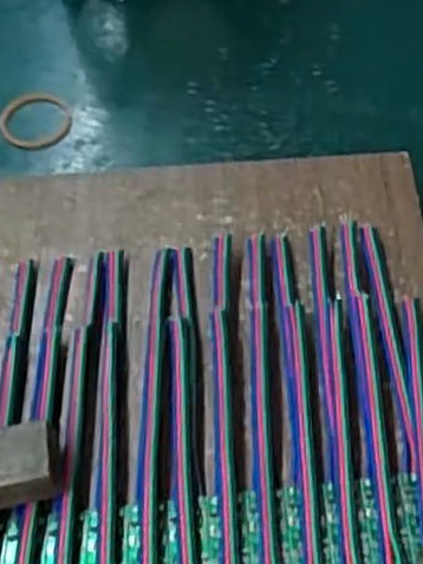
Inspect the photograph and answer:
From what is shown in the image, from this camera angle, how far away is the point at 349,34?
16.41 inches

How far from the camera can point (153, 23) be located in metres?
0.434

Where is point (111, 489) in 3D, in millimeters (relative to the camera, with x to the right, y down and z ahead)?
(-30, 65, 260)

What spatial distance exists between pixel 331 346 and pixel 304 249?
4.4cm

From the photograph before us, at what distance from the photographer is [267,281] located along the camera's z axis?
0.295m

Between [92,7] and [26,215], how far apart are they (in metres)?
0.176

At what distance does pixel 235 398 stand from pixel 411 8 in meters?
0.258

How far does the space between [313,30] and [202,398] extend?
22.8 centimetres

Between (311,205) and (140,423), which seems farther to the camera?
(311,205)

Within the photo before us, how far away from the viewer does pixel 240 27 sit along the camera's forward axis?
0.425 metres

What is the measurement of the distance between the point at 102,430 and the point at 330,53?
0.235m

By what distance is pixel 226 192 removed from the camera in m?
0.322

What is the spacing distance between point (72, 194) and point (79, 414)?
95 millimetres

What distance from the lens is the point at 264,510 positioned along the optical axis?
0.249 m

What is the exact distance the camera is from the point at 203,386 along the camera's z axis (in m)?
0.277

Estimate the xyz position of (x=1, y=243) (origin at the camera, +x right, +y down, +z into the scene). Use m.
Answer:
(-0.076, -0.014, 0.318)

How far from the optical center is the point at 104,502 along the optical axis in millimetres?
258

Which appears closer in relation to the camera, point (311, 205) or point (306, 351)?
point (306, 351)

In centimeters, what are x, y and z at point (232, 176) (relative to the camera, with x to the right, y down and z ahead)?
(0.9, -4.2, 32.6)

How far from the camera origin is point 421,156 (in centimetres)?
37.0
